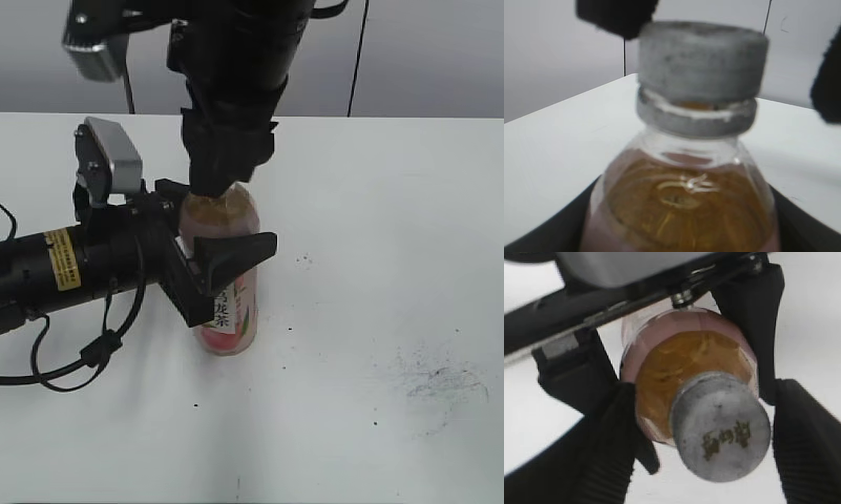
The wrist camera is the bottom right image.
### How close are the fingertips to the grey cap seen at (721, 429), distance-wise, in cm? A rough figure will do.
1 centimetre

